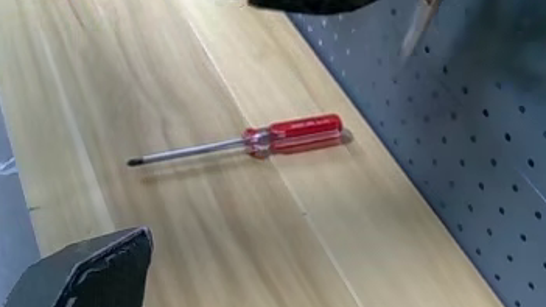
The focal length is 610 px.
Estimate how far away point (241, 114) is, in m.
0.541
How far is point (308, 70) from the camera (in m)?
0.600
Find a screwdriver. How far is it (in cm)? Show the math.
Pixel: (291, 136)
Edges: (128, 164), (343, 128)
Size in the image = sqrt((343 - 128)^2 + (164 - 128)^2) = 218 px
True size ≈ 18.6 cm
Distance from the camera = focal length * true size / size in the image = 610 * 18.6 / 218 = 52.0 cm
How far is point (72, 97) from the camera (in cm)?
52.2
